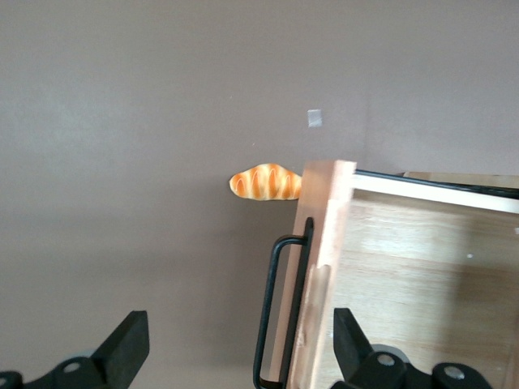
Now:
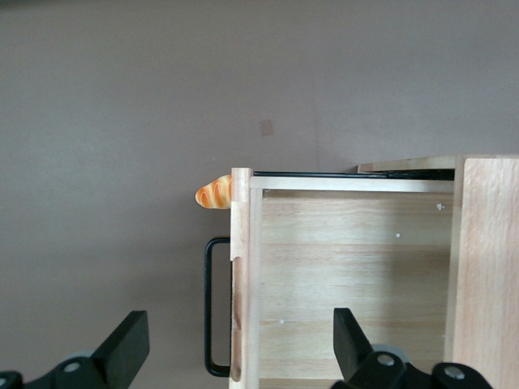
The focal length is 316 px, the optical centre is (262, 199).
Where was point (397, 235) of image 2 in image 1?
[469, 255]
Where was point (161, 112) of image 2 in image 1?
[202, 84]
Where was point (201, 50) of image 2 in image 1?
[256, 22]
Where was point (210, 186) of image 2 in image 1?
[248, 174]
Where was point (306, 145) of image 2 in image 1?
[354, 143]
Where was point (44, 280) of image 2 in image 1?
[44, 255]
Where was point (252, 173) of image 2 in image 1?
[354, 170]
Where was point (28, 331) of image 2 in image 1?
[19, 309]
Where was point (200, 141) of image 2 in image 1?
[241, 123]
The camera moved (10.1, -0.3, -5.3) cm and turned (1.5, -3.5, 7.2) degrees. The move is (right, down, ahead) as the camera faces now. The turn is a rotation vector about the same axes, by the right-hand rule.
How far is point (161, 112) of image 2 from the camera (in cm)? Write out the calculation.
Match in image 1: (202, 84)
Lens distortion: small
Corrected for the turn = (202, 84) rotated by (-1.5, 3.5, -7.2) degrees = (209, 101)
Disparity in x = 209 − 161 = 48 px
Pixels from centre = 209 − 262 = -53 px
Depth = (focal length × move right − pixels from centre × move ahead) / disparity = (316 × 10.1 − (-53) × (-5.3)) / 48 = (3191.6 − 280.9) / 48 = 2910.7 / 48 = 60.6 cm
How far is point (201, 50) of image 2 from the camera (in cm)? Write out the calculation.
Match in image 1: (256, 22)
Lens distortion: small
Corrected for the turn = (256, 22) rotated by (-1.5, 3.5, -7.2) degrees = (254, 34)
Disparity in x = 254 − 201 = 53 px
Pixels from centre = 254 − 262 = -8 px
Depth = (focal length × move right − pixels from centre × move ahead) / disparity = (316 × 10.1 − (-8) × (-5.3)) / 53 = (3191.6 − 42.4) / 53 = 3149.2 / 53 = 59.4 cm
